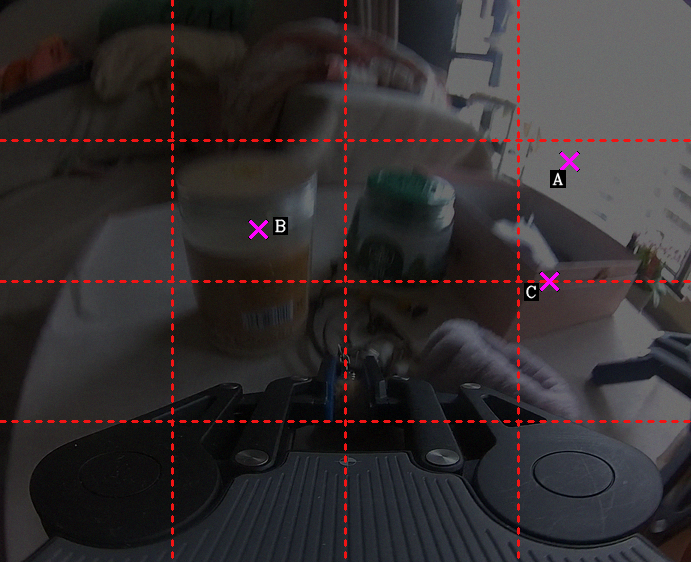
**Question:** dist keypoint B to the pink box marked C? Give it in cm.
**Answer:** 18.9 cm

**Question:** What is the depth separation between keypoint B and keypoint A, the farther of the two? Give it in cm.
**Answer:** 174.6 cm

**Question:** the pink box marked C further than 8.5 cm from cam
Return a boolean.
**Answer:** true

